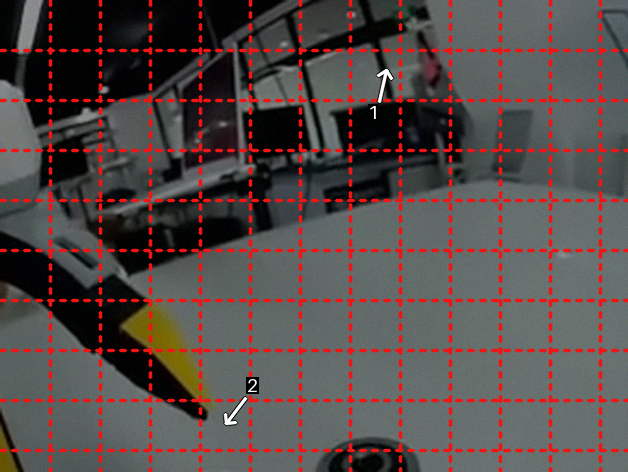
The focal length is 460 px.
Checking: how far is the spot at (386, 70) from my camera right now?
349.2 cm
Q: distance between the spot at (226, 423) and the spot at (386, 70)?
362.6 cm
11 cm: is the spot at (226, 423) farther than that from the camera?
yes
